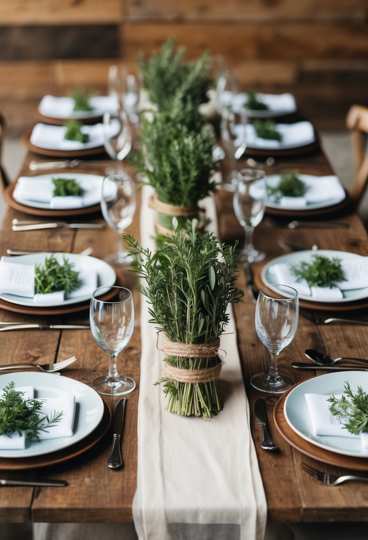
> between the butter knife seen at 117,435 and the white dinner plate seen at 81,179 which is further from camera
white dinner plate
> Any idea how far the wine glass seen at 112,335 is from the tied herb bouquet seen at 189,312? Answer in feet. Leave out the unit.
0.5
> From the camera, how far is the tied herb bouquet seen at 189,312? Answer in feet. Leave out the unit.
5.6
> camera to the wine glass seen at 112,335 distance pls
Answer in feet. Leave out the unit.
5.8
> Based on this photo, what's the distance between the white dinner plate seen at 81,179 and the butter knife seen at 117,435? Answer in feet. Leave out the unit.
3.8
